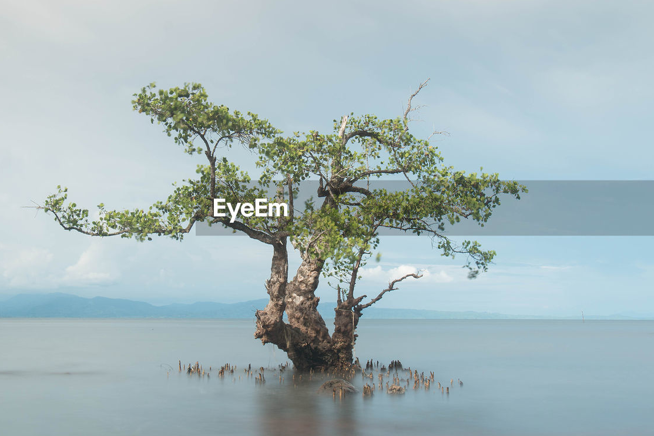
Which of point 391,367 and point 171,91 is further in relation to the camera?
point 391,367

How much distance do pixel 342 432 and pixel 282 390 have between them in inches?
327

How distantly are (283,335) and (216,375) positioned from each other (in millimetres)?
7969

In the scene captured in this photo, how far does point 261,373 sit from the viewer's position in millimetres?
30680

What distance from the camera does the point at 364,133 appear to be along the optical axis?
27315mm

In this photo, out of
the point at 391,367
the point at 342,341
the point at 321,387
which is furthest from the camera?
the point at 391,367

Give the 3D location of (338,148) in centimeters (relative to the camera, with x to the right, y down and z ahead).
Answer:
(48, -296, 2482)

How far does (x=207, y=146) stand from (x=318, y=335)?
1030cm

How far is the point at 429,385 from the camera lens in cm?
2737

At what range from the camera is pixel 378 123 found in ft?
86.5

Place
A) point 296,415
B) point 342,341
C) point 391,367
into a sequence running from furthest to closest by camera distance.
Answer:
1. point 391,367
2. point 342,341
3. point 296,415

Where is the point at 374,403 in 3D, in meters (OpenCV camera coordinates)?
(1.78, 7.04, 22.30)

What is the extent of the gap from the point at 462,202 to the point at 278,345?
410 inches

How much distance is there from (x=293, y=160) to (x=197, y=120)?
4.50 metres

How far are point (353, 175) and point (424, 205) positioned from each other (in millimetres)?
3363

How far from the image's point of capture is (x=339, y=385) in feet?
77.7

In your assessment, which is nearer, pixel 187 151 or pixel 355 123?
pixel 187 151

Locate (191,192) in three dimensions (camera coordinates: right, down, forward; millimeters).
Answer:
(-5821, -1096, 24859)

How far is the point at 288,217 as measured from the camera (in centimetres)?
2540

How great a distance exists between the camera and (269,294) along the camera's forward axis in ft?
83.9

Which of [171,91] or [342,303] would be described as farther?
[342,303]

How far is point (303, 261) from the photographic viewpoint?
2647 cm

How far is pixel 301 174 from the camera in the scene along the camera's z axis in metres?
25.2
